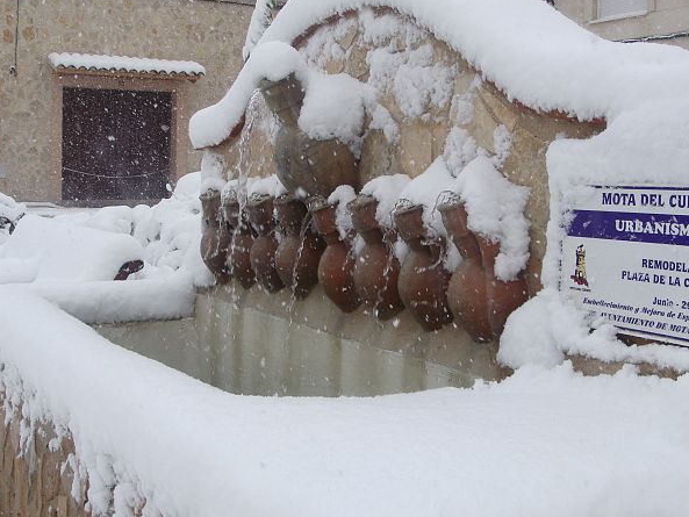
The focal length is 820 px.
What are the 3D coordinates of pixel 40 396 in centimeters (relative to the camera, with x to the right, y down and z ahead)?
(-76, 34, 206)

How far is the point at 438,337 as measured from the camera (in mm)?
2274

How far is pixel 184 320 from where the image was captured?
3.73 m

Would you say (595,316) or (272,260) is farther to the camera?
(272,260)

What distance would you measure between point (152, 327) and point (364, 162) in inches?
58.8

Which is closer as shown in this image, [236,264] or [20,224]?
[236,264]

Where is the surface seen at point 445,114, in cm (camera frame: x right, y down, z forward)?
(28, -40, 225)

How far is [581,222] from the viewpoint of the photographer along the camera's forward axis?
1787 millimetres

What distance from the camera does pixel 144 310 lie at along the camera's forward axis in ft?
11.8

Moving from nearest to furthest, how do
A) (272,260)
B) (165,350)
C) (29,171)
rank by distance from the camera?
(272,260) → (165,350) → (29,171)

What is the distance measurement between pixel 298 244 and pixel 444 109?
31.9 inches

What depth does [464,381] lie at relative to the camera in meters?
2.15

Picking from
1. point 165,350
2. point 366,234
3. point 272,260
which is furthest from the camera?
point 165,350

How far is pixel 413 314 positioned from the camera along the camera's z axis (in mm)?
2250

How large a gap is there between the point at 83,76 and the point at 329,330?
13.0 metres

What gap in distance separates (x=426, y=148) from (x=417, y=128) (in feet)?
0.26

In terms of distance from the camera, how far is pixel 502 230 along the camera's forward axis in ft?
6.49

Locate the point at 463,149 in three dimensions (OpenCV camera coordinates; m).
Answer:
(0.31, -0.29, 2.17)

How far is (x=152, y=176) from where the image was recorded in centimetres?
1589

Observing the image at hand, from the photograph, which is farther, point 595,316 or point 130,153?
point 130,153

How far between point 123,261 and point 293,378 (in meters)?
1.69

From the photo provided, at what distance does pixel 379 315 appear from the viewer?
2430 millimetres

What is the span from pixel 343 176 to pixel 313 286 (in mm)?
448
